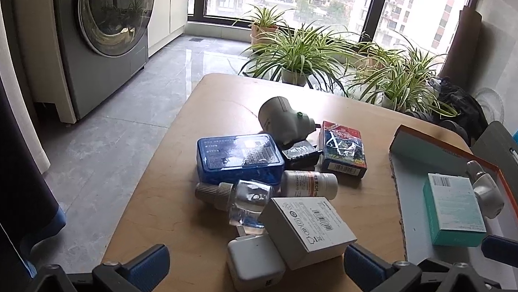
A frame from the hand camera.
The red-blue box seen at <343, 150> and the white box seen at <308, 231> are 17cm apart.
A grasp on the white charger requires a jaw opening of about 4cm.
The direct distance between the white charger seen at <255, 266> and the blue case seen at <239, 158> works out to 12cm.
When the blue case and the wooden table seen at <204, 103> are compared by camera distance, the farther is the wooden table.
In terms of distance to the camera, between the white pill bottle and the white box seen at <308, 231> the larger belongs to the white pill bottle.
